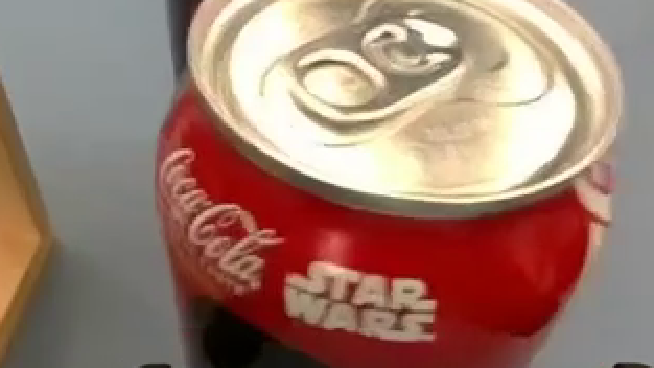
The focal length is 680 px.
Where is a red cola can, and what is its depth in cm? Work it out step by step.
Pixel: (391, 126)
Endpoints: (156, 196), (559, 310)
Apparent size = sqrt((559 - 156)^2 + (310 - 196)^2) = 419 px
True size: about 5.7 cm
Distance from the camera = focal length * true size / apparent size = 680 * 5.7 / 419 = 9.3 cm
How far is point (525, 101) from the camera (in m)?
0.092
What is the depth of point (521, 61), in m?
0.098
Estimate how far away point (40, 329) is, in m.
0.200
